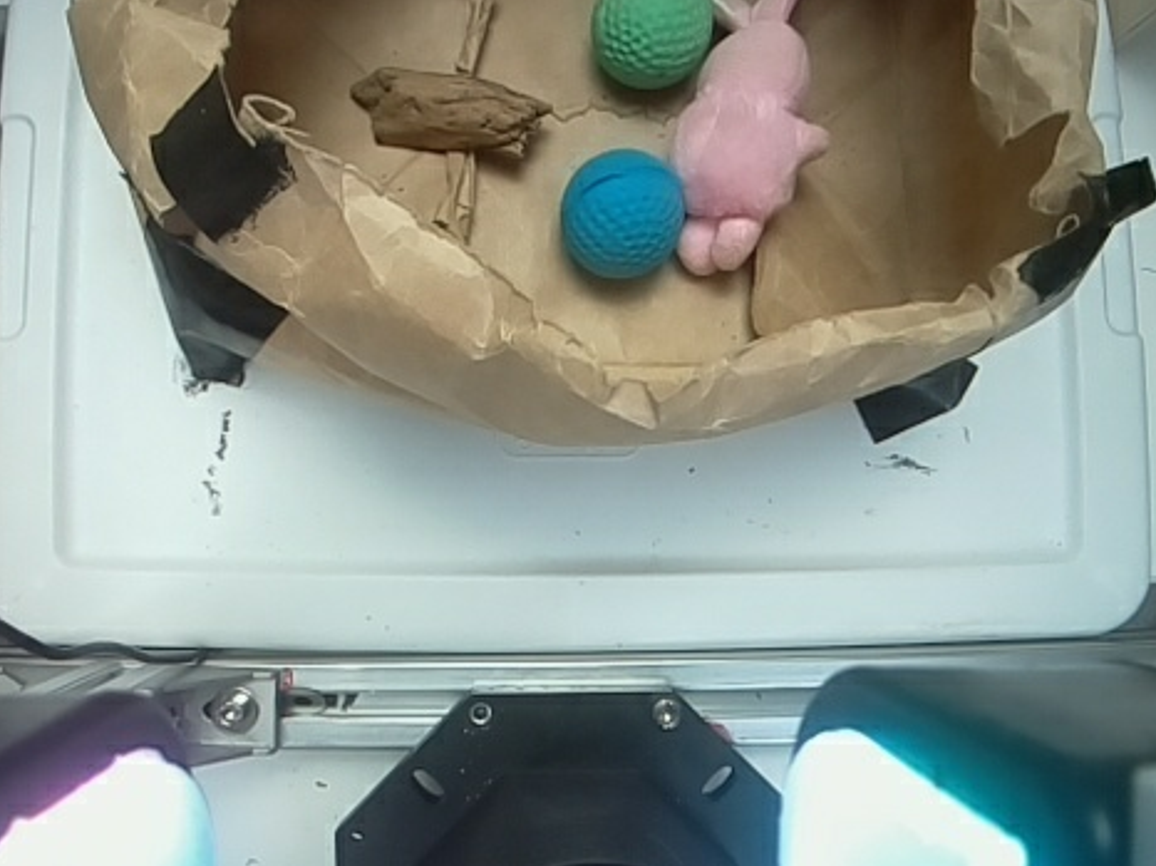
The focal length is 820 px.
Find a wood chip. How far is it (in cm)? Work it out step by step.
Position in the image: (447, 112)
Edge pixels: (447, 153), (453, 74)
Span in pixels = √((453 − 447)² + (153 − 74)²) = 79 px
Real span ≈ 2.7 cm
Distance = focal length × real span / span in pixels = 820 × 2.7 / 79 = 28.0 cm
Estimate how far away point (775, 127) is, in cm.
25.1
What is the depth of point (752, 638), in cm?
28.2
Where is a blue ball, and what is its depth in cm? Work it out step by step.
Position in the image: (621, 217)
Edge pixels: (622, 150), (622, 281)
Span in pixels = 281 − 150 = 131 px
Real span ≈ 4.2 cm
Distance = focal length × real span / span in pixels = 820 × 4.2 / 131 = 26.3 cm
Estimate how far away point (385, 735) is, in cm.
28.4
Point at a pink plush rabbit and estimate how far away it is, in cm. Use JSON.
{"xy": [752, 122], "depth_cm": 25.0}
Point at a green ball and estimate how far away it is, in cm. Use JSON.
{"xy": [653, 26], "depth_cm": 26.2}
